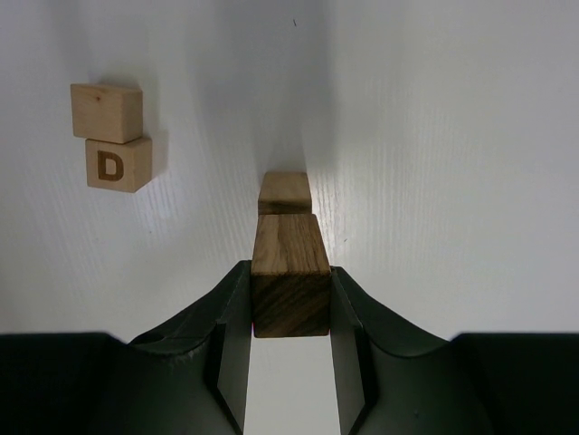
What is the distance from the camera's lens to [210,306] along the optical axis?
3.78 inches

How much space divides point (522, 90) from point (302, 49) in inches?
5.70

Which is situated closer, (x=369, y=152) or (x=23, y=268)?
(x=369, y=152)

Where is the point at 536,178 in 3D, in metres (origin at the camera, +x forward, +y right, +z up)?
(0.250, 0.171, 0.031)

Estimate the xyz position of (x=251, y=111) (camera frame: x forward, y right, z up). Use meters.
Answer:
(0.231, -0.029, 0.071)

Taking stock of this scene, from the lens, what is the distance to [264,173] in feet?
0.808

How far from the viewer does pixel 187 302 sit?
28.5cm

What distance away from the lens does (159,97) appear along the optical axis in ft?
0.744

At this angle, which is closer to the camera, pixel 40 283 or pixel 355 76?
pixel 355 76

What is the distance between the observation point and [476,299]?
287 millimetres

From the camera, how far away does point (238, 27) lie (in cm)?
21.3

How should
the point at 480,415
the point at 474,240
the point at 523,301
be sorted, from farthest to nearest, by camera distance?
the point at 523,301 > the point at 474,240 > the point at 480,415

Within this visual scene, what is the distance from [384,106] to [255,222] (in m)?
0.119

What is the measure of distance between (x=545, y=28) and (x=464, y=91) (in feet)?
0.187

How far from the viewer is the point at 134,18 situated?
21.0cm

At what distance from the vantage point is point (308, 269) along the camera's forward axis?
0.129 meters

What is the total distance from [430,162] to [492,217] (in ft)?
0.217
